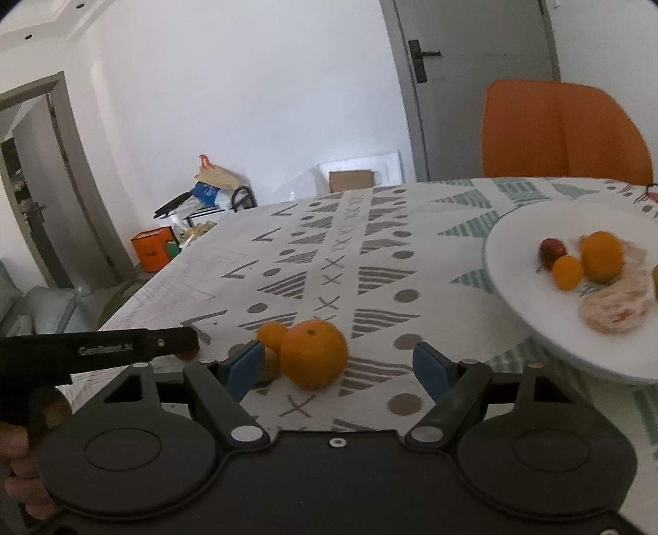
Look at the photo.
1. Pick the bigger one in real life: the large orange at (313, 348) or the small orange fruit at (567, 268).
the large orange
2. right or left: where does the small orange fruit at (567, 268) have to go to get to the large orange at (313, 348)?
left
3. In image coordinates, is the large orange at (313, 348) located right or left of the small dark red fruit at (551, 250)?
left
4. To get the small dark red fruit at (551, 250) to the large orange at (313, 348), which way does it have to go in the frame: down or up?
down
